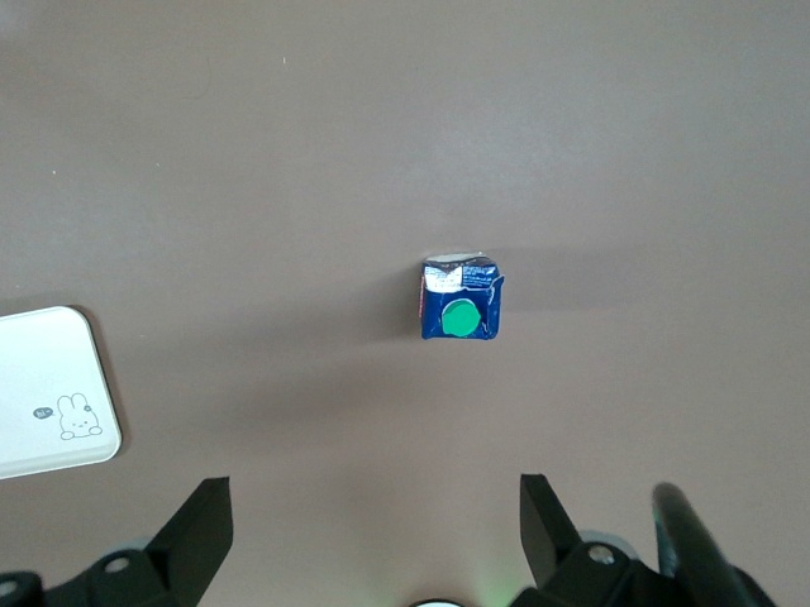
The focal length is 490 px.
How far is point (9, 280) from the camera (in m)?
0.639
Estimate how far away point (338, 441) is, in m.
0.660
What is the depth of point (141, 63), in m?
0.589
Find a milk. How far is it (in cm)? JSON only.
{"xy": [460, 304], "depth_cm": 42.3}
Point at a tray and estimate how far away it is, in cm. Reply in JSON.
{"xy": [52, 393], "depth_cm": 65.5}
